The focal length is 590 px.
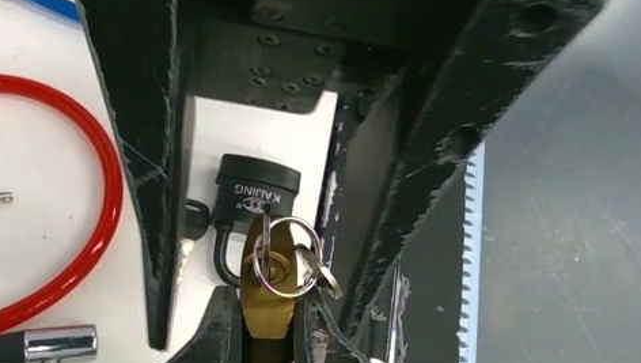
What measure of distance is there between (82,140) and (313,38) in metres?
0.296

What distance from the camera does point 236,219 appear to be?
38.4cm

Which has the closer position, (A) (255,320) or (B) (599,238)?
(A) (255,320)

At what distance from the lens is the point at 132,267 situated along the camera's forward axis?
1.213 ft

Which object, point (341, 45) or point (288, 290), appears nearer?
point (288, 290)

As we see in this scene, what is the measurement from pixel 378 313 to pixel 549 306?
145mm

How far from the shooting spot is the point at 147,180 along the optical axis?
5.23 inches

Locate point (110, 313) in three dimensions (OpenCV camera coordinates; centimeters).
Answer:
(-13.1, 8.2, 35.2)

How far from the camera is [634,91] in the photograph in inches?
23.94

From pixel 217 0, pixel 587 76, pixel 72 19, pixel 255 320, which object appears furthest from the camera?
pixel 587 76

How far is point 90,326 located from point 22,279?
5.7 cm

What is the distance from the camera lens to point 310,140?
1.501 feet

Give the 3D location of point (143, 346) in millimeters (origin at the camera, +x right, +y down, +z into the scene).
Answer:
(-110, 102, 351)

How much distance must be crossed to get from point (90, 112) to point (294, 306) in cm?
32.3

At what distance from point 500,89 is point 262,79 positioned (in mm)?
72

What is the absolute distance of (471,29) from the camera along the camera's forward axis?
0.364ft

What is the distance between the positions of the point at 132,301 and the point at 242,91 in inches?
8.99

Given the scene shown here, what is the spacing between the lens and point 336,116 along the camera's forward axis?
0.476m

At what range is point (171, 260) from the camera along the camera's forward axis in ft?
0.478

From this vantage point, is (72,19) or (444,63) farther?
(72,19)

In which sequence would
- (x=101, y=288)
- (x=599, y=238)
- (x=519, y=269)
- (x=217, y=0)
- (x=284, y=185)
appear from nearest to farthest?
(x=217, y=0) → (x=101, y=288) → (x=284, y=185) → (x=519, y=269) → (x=599, y=238)

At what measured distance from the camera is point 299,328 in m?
0.110

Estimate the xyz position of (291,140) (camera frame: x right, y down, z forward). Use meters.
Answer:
(-0.023, -0.030, 0.452)
